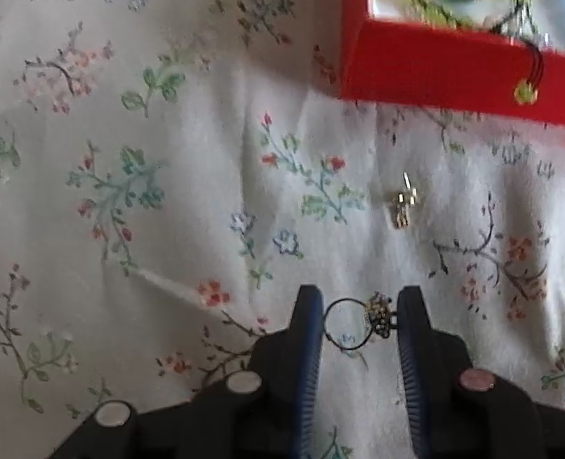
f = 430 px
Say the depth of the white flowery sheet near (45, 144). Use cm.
roughly 17.3 centimeters

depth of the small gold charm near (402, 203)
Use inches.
roughly 6.8 inches

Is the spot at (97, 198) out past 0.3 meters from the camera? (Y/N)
N

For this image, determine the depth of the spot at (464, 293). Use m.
roughly 0.164 meters

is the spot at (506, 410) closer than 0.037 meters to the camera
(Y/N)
N

